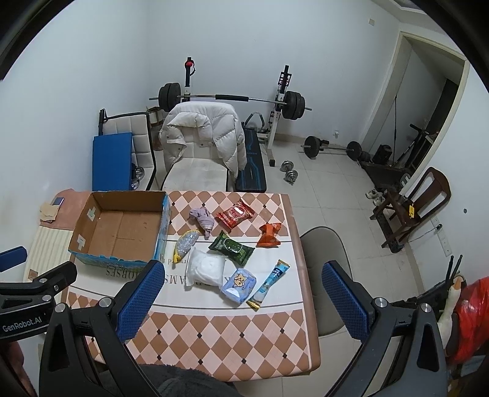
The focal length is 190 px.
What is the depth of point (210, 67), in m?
1.714
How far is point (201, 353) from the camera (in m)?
0.411
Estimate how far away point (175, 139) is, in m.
1.236
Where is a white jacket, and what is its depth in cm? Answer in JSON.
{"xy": [216, 122], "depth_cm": 120.1}
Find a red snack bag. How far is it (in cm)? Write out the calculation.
Pixel: (240, 211)
Endpoints: (222, 222), (249, 206)
Size in the image = sqrt((249 - 222)**2 + (222 - 206)**2) = 31 px
Actual size ~ 12.5 cm
Depth = focal length * actual size / size in the image = 190 * 12.5 / 31 = 76.6 cm
